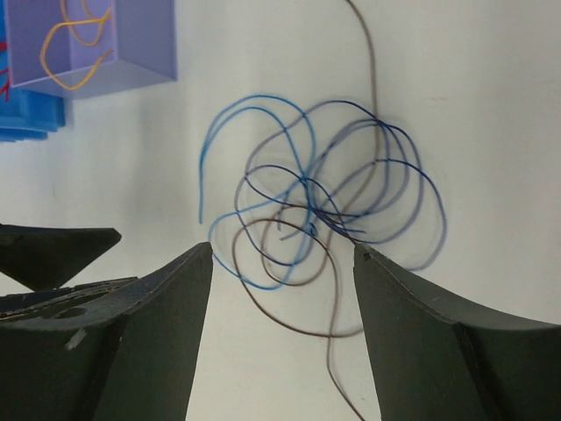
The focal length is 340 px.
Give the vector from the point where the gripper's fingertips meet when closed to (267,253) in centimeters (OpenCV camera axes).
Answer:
(-1.5, 2.1, 18.1)

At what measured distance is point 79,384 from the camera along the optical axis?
0.058 meters

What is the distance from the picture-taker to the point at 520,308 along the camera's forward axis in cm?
24.6

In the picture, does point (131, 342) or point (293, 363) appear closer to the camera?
point (131, 342)

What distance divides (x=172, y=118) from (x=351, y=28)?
20.2 centimetres

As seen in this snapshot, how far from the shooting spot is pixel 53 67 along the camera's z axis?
1.315ft

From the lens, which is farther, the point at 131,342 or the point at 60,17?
the point at 60,17

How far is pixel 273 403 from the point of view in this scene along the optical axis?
0.341 meters

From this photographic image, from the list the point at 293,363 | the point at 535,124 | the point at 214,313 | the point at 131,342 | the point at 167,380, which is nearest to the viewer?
the point at 131,342

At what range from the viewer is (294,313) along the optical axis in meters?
0.323

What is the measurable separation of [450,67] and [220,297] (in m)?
0.294

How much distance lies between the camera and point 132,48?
1.010 feet

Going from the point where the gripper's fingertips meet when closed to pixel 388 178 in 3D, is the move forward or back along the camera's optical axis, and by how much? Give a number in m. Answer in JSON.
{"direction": "forward", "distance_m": 0.129}

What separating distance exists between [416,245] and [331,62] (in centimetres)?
16.8

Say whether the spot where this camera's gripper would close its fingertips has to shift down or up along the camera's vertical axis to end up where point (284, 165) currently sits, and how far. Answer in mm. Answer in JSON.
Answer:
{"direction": "up", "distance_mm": 61}

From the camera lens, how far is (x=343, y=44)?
28.6cm

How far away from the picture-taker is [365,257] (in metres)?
0.130

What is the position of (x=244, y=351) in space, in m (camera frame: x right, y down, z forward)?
(-0.040, 0.141, 0.350)

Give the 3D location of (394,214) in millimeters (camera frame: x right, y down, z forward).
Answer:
(89, 1, 279)

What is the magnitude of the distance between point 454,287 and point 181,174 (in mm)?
282

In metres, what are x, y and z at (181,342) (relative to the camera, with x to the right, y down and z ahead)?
(-0.032, 0.040, 0.106)

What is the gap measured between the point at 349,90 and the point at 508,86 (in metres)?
0.115

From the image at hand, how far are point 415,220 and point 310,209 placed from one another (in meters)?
0.089

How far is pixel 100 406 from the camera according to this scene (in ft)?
0.215

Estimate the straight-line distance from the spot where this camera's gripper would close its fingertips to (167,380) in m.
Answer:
0.070

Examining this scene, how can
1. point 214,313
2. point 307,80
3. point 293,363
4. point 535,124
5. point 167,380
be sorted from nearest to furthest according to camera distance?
point 167,380, point 535,124, point 307,80, point 293,363, point 214,313
